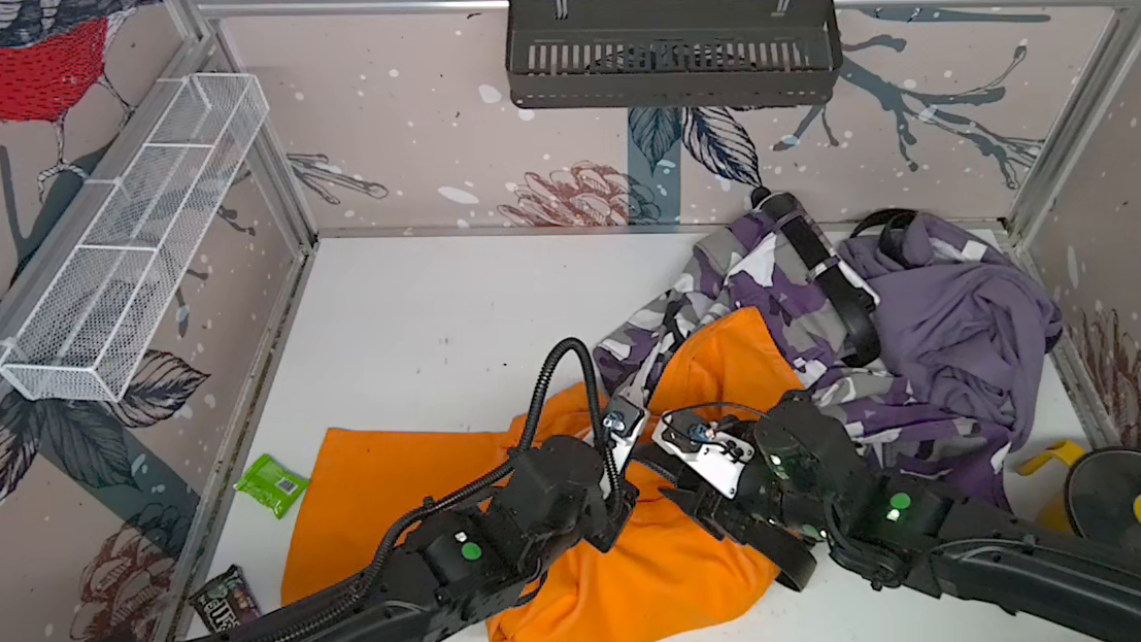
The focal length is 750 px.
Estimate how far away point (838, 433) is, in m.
0.58
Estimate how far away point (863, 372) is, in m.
0.97
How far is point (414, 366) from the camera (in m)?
1.07
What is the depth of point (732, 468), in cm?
68.2
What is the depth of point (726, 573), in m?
0.80
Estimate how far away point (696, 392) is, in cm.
95.0
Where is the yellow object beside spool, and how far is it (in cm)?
(1068, 452), 84.9 cm
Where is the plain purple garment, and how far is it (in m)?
(968, 334), 1.013 m
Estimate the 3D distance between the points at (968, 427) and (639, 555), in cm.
43.4
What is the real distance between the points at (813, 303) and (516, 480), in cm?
56.7
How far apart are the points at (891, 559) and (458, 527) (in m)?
0.33
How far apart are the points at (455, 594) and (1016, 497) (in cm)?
72.1
